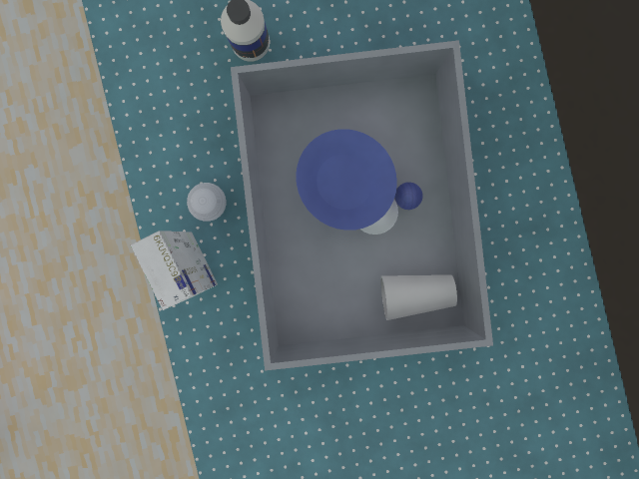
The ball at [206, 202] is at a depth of 79 centimeters.
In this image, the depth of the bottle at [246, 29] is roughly 75 centimeters.
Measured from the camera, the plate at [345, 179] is 78 centimeters away.
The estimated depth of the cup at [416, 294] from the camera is 78 centimeters.
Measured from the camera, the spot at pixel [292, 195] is 85 centimeters away.
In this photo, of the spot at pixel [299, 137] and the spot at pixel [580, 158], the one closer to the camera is the spot at pixel [299, 137].
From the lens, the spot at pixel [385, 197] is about 77 centimeters away.
